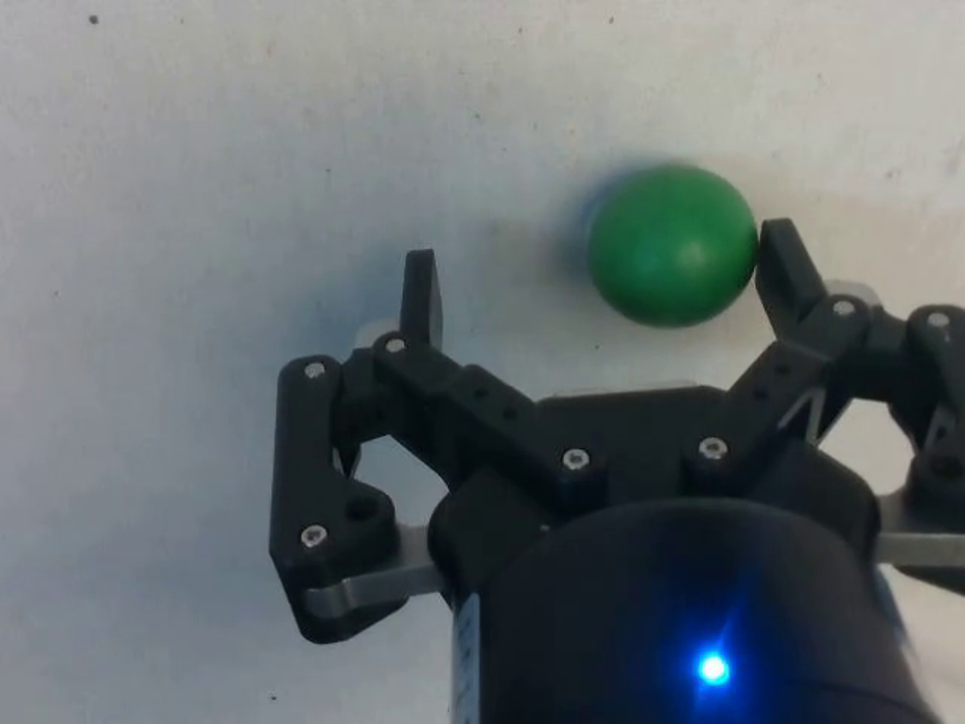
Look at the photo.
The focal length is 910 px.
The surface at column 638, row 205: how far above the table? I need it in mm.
27 millimetres.

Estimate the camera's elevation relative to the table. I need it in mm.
226 millimetres.

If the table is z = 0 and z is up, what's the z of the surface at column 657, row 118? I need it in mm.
0 millimetres.

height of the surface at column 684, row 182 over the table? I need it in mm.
23 millimetres.

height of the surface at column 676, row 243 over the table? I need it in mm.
37 millimetres.

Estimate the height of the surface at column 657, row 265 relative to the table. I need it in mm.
38 millimetres.

